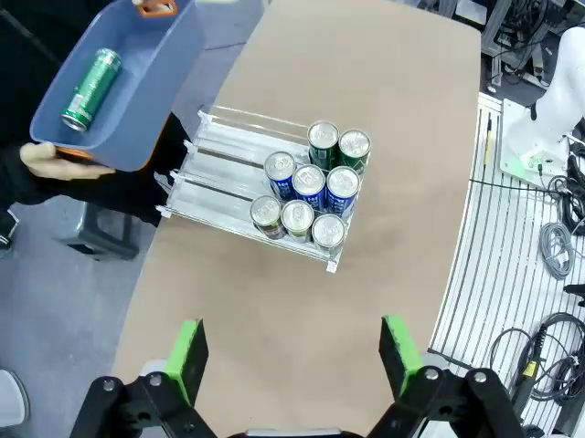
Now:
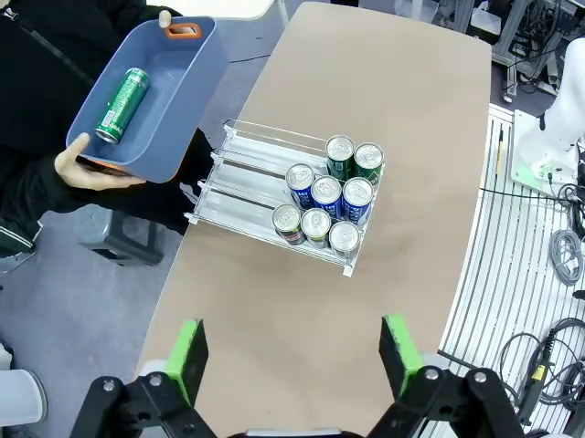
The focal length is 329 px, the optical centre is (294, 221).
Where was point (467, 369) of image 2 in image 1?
[457, 366]
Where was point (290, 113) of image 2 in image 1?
[269, 99]
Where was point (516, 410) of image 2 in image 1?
hidden
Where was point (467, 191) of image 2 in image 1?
[458, 183]
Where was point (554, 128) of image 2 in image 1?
[545, 118]
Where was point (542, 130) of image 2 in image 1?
[533, 120]
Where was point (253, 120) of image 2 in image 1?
[230, 106]
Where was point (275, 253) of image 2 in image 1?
[254, 248]
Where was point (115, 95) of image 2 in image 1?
[84, 78]
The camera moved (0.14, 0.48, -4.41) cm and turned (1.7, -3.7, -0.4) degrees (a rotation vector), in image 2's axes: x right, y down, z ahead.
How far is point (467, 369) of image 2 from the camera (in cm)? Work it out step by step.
In image 1: (457, 366)
Lens distortion: too large to triangulate
Depth by eye ≈ 66.1 cm
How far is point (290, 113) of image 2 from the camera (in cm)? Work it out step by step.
In image 1: (269, 99)
Lens distortion: small
Without the rotation = (269, 99) rotated by (-1.7, 3.7, 0.4) degrees = (291, 110)
Shift in y = 110 − 113 = -3 px, too small to triangulate
Depth by eye ≈ 76.2 cm
